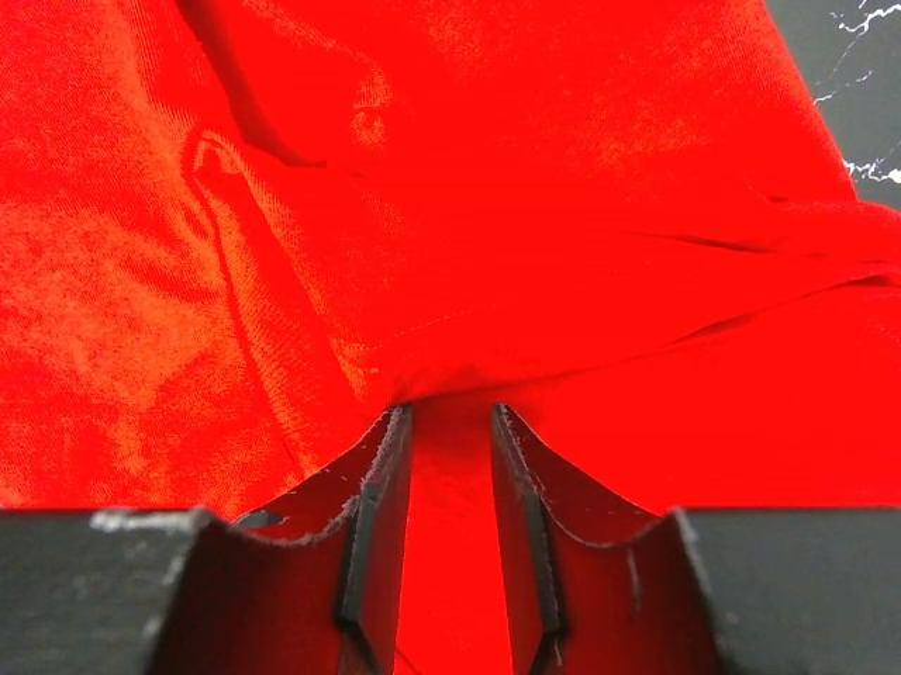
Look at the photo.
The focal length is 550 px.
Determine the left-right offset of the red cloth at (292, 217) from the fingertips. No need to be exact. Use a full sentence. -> The left/right gap between the gripper fingers and the red cloth measures 0.04 m to the left.
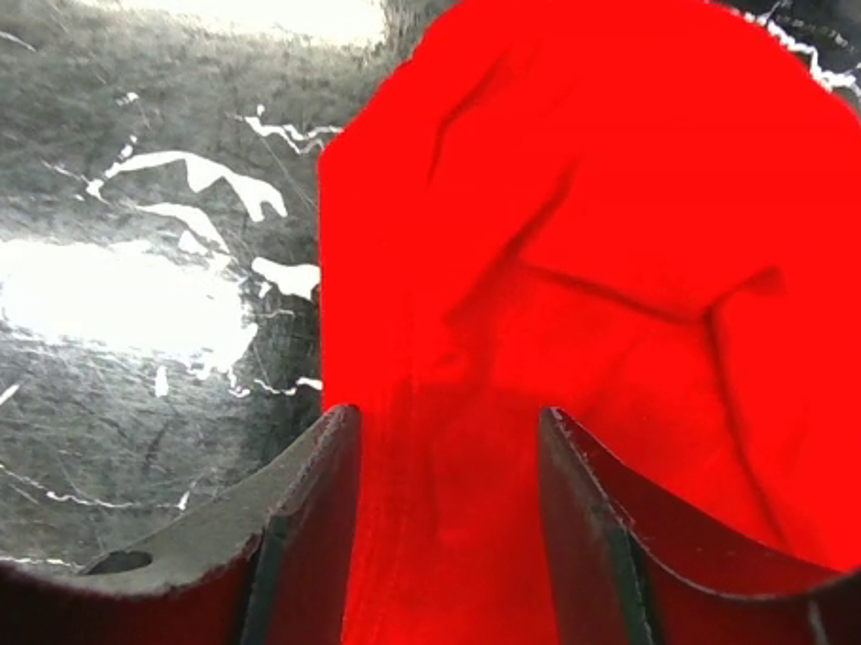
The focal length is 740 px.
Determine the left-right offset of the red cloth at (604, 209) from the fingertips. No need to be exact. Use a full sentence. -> The left/right gap between the gripper fingers and the red cloth measures 0.03 m to the right.
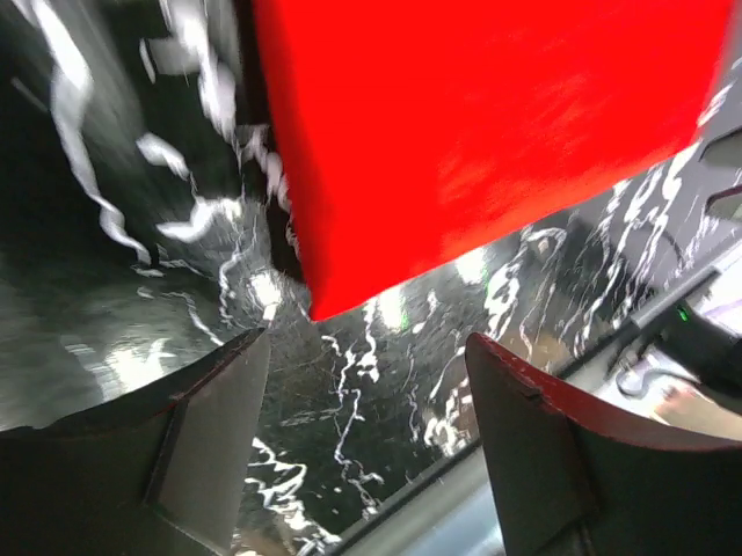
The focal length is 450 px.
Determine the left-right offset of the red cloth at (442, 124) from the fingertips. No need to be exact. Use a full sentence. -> The left/right gap between the gripper fingers and the red cloth measures 0.02 m to the right.
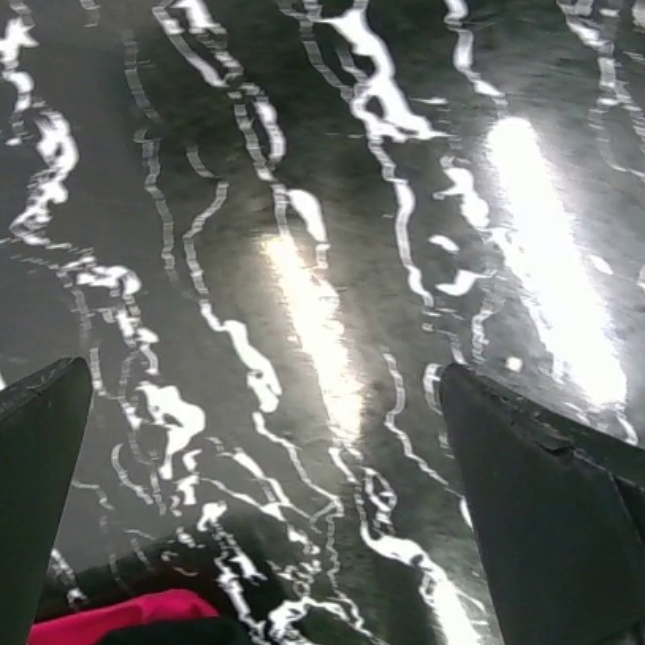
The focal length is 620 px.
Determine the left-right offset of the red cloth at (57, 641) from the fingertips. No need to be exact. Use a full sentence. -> The left/right gap between the gripper fingers and the red cloth measures 0.13 m to the left.
